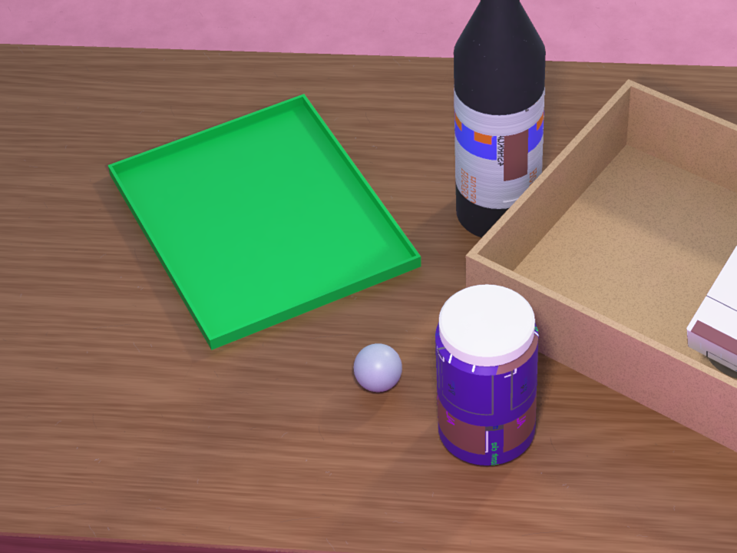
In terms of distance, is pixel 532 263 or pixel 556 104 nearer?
pixel 532 263

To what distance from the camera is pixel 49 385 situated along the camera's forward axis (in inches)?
61.19

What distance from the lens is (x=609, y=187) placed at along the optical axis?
5.502 ft

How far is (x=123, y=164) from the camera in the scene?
5.632 feet

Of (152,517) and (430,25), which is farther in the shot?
(430,25)

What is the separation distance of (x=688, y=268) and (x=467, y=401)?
0.295 metres

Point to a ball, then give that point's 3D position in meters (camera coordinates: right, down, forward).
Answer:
(378, 367), at (0.008, 0.074, 1.505)

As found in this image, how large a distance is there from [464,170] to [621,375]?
0.763 feet

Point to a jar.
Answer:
(487,374)

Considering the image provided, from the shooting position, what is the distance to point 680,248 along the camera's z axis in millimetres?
1622

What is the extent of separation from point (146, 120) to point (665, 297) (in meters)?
0.528

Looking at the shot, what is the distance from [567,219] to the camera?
1652mm

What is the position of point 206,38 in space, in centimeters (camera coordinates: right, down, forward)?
(-26.2, -38.6, 300.2)

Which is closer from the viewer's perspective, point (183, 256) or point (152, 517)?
point (152, 517)

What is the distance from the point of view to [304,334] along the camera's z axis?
62.18 inches

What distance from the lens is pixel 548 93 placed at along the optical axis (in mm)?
1770

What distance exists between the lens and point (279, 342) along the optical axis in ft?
5.165

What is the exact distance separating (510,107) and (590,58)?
4.695ft

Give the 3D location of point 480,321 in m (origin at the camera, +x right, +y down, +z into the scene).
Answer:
(0.085, 0.034, 1.397)
